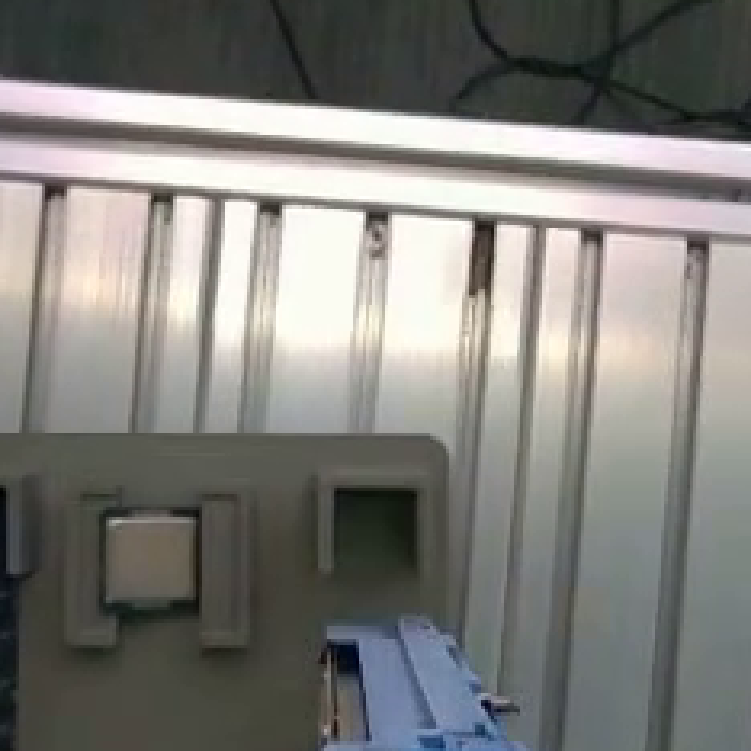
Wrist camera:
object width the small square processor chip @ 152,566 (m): 0.033
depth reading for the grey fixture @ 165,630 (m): 0.459
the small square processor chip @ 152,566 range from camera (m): 0.452
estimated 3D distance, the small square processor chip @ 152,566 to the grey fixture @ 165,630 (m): 0.025
